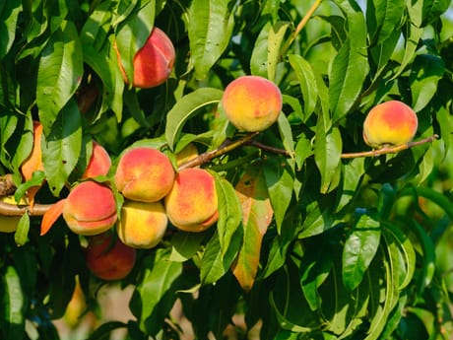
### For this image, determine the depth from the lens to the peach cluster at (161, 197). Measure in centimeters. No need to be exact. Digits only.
139

